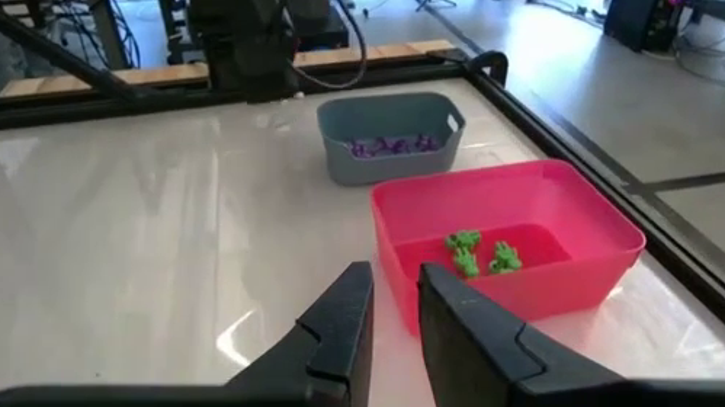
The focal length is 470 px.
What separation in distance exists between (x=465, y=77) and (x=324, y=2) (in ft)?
0.991

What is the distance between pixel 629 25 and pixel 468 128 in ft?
11.681

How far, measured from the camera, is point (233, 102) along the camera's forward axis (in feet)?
2.272

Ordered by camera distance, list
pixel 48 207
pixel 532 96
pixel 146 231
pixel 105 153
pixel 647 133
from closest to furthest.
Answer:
pixel 146 231, pixel 48 207, pixel 105 153, pixel 647 133, pixel 532 96

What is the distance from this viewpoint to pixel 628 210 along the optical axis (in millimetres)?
447

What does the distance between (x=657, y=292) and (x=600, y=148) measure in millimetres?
2182

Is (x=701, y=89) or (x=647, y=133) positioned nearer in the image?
(x=647, y=133)

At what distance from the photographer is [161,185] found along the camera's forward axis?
0.525 metres

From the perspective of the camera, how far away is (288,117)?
651mm

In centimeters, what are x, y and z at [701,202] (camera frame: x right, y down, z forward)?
(142.4, -0.3, 198.2)

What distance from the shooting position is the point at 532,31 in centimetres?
380.2

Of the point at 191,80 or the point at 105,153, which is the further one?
the point at 191,80

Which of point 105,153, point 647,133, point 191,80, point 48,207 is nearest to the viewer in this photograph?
point 48,207

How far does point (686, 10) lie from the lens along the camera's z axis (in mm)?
3592

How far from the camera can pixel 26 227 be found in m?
0.469

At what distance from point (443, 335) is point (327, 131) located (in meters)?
0.480

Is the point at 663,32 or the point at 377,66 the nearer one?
the point at 377,66

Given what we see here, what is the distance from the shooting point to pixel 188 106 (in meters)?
0.679

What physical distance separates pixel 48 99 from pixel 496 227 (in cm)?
65.4

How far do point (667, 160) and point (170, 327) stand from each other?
98.01 inches

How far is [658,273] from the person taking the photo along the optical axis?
1.325 ft

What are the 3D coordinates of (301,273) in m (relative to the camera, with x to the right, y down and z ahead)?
(-0.053, 0.061, 0.413)

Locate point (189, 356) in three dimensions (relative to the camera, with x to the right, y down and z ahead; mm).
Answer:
(-127, 113, 345)
